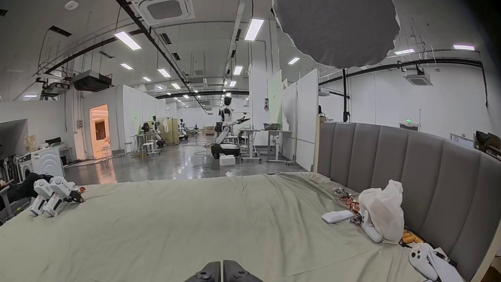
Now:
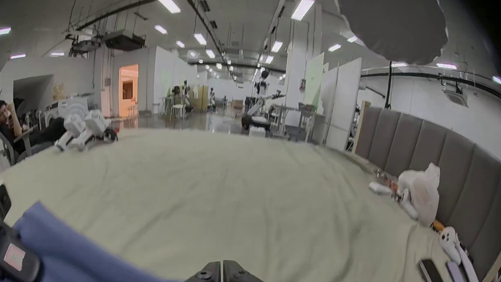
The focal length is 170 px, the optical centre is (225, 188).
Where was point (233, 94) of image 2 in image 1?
[203, 121]
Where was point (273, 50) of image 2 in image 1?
[235, 73]
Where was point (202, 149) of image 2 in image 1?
[154, 208]
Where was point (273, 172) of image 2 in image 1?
[214, 229]
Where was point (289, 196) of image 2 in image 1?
[222, 257]
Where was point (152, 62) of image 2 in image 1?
[120, 101]
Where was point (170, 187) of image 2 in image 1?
[118, 261]
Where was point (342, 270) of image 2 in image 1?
out of view
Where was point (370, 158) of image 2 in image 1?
[332, 176]
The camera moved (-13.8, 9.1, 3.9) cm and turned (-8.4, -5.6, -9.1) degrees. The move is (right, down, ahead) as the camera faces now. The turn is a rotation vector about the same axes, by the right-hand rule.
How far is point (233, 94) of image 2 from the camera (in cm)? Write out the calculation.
Match in image 1: (203, 121)
Lens distortion: too large to triangulate
Estimated depth ~ 624.6 cm
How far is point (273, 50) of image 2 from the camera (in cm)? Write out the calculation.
Match in image 1: (235, 73)
Lens distortion: too large to triangulate
Estimated depth ~ 521.1 cm
